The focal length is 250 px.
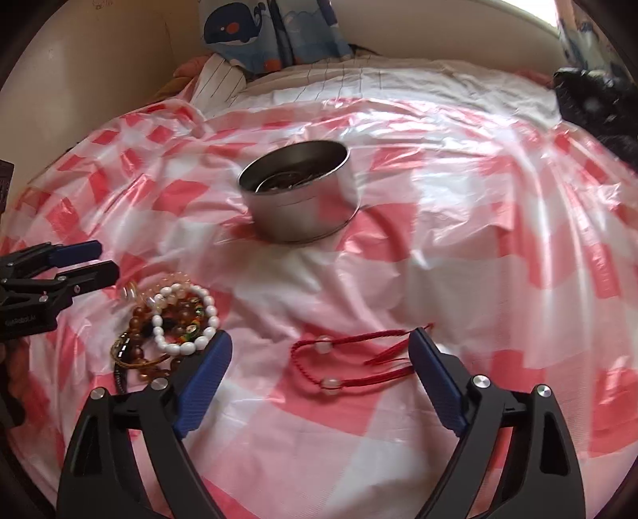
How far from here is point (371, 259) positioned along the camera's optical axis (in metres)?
0.16

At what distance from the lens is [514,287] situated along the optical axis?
0.332ft

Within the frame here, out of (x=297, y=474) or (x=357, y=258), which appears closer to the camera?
(x=297, y=474)

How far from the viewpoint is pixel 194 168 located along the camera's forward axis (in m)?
0.26

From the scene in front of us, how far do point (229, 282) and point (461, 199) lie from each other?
186mm

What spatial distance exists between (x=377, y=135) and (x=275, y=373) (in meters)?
0.28

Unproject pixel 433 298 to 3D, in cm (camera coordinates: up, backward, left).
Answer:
(-1.7, -12.6, -6.3)

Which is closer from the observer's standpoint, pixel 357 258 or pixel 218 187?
pixel 357 258

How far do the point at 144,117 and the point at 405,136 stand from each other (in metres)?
0.60

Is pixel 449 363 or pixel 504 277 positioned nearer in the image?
pixel 449 363

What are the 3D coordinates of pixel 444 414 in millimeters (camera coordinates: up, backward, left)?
(-51, -66, -43)

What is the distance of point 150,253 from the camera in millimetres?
198

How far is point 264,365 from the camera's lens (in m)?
0.13

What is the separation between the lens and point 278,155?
223 mm

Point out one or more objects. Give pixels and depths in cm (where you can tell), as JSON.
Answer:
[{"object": "red cord bracelet", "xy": [351, 363]}, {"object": "round metal tin", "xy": [299, 199], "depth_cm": 16.5}]

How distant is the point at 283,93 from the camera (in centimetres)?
56.9

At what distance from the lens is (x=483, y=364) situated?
9.2cm

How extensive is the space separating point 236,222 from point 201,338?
11.4cm
